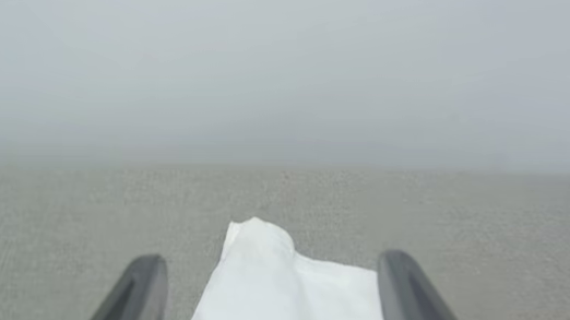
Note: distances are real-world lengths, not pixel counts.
The distance separating point (x=287, y=310) and point (x=294, y=144) is roughly 0.356 meters.
Along the camera's viewing axis, point (x=287, y=310) is 0.301 meters out.
Comparing point (x=14, y=262) and point (x=35, y=27), the smaller distance from the camera belongs to point (x=14, y=262).
Comparing how far point (x=43, y=120) and point (x=121, y=256) are from the camera, the farther is point (x=43, y=120).
The range from the camera to point (x=294, y=144) is 0.641 meters.
The estimated depth of point (x=258, y=36) from the camera is 0.562 meters.
The estimated distance from point (x=35, y=27) to point (x=121, y=256) is 0.306 meters.
